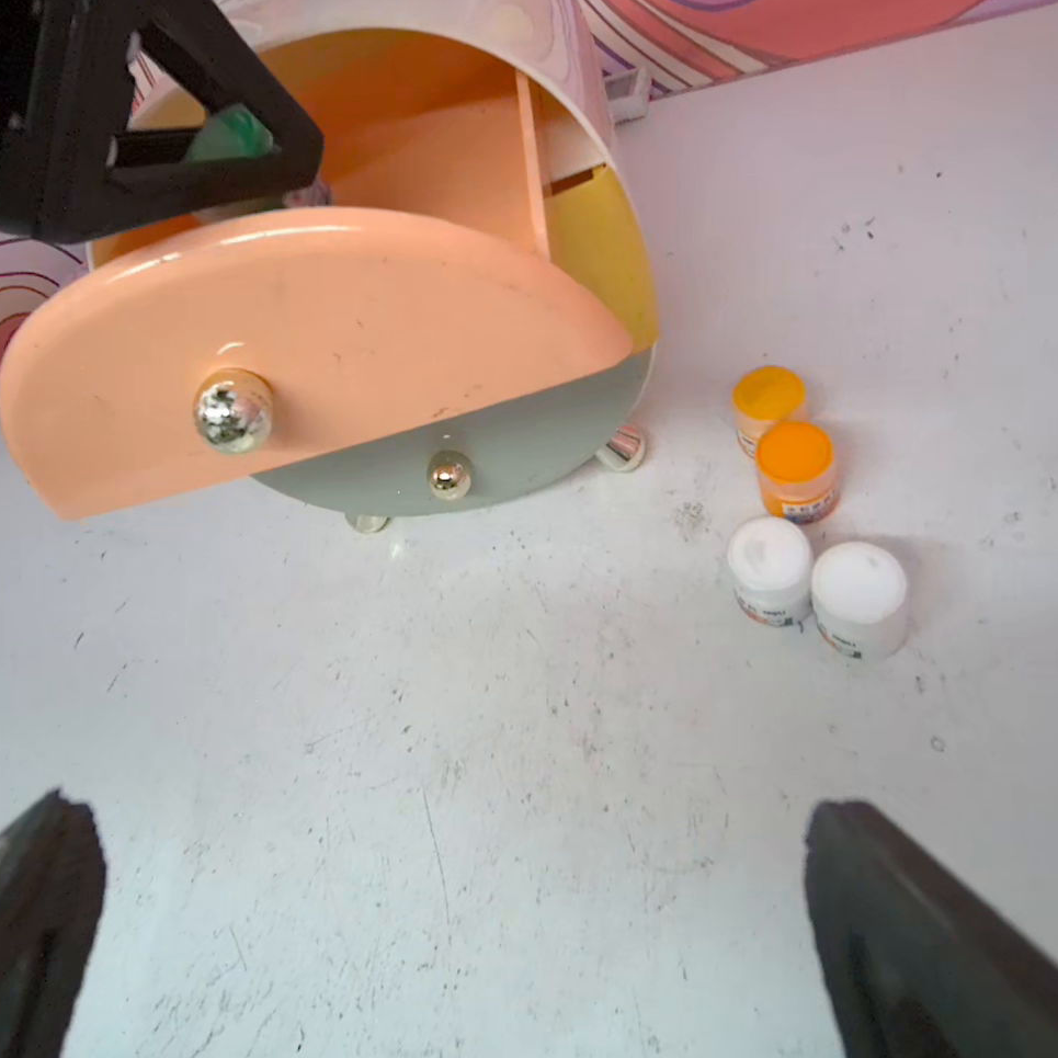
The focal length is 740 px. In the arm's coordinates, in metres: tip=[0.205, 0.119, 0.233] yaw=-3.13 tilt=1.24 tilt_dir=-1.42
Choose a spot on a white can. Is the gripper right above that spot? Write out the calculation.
White can: at (768, 552)
Spot straight below the gripper: (720, 1042)
Offset right in the picture ≈ 0.058 m
Offset up in the picture ≈ 0.145 m
Picture right, in the arm's axes = (cos(yaw), sin(yaw)) = (cos(-3.13), sin(-3.13)) = (-1.000, -0.012)
Picture up, in the arm's axes = (-sin(yaw), cos(yaw)) = (0.012, -1.000)
Move = offset right × picture right + offset up × picture up = 0.058 × (-1.000, -0.012) + 0.145 × (0.012, -1.000) = (-0.056, -0.146) m
Target = tip + move = (0.205, 0.119) + (-0.056, -0.146) = (0.149, -0.027) m
Length of the move = √((-0.056)² + (-0.146)²) = 0.156 m
Lined up (within 0.02 m)? 0.156 ≥ 0.02, so no
